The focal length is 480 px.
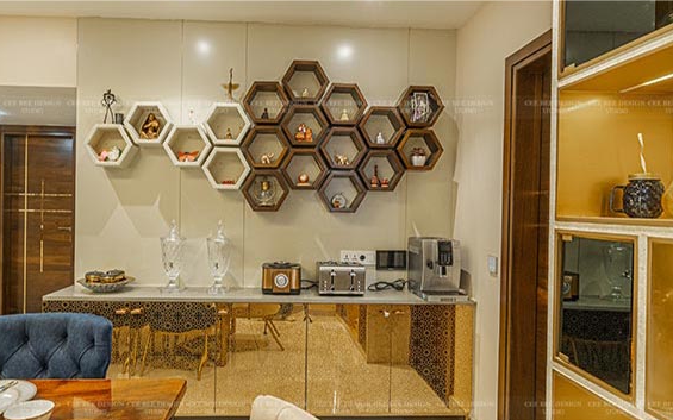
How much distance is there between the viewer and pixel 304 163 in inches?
127

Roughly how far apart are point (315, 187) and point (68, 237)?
258 cm

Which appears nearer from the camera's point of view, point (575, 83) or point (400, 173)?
point (575, 83)

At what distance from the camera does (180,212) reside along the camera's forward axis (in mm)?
3125

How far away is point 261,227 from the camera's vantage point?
3196 mm

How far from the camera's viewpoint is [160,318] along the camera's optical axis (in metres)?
2.71

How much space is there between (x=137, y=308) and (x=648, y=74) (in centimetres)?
257

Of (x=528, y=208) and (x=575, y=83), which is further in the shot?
(x=528, y=208)

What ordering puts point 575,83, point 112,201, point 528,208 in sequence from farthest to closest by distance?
point 112,201 → point 528,208 → point 575,83

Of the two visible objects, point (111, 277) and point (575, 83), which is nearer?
point (575, 83)

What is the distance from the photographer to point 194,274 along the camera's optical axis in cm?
312

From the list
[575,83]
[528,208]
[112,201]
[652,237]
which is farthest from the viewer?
[112,201]

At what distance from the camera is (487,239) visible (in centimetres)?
283

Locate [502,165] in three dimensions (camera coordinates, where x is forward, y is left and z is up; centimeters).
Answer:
(268, -88, 24)

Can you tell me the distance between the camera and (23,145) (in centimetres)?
410

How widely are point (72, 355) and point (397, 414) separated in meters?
1.91

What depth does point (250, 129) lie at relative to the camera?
3.00 metres

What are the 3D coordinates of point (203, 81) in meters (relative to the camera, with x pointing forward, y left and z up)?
(3.11, 0.89, 0.85)

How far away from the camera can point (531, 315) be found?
8.50ft

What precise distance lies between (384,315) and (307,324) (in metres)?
0.46

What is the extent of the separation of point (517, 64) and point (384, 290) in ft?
5.07

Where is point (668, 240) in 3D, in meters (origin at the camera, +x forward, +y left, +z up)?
(1.24, -0.80, -0.08)

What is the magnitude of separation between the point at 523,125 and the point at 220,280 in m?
1.99
